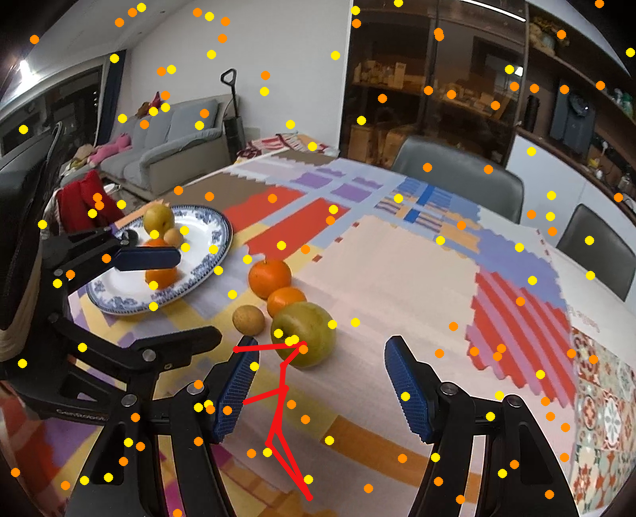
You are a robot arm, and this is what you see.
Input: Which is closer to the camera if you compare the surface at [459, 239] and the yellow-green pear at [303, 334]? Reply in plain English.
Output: The yellow-green pear at [303, 334] is nearer the lens.
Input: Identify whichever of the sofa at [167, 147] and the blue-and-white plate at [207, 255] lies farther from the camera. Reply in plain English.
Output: the sofa
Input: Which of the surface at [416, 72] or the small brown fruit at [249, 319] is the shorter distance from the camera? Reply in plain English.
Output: Pretty sure it's the small brown fruit at [249, 319].
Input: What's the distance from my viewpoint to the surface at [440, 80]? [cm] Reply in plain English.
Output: Maybe 79.8cm.
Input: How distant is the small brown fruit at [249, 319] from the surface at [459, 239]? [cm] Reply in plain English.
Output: My estimate is 33.8cm.
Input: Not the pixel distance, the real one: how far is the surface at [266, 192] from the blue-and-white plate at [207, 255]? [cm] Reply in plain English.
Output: Straight line: 19.7cm.
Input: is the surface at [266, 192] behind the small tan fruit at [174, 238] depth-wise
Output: Yes.
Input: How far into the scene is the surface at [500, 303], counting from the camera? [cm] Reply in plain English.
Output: Depth: 25.0cm.
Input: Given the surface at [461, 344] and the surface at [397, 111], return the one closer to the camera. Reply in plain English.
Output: The nearer one is the surface at [461, 344].
